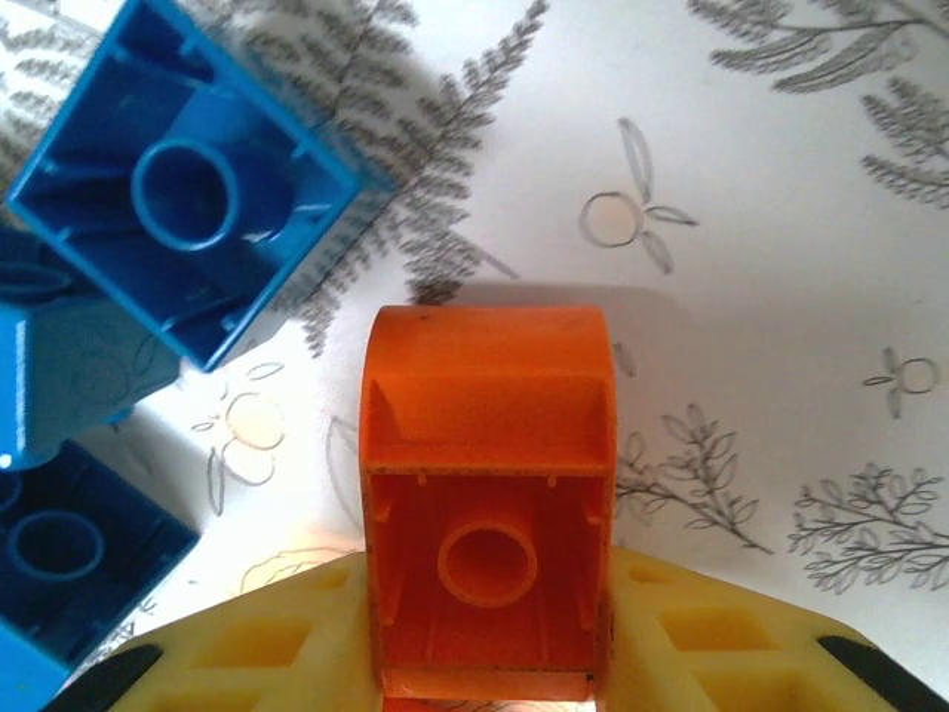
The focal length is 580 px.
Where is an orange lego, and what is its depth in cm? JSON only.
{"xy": [490, 422], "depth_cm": 7.3}
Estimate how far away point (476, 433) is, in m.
0.073
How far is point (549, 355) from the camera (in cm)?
7.3
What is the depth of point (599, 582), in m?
0.076
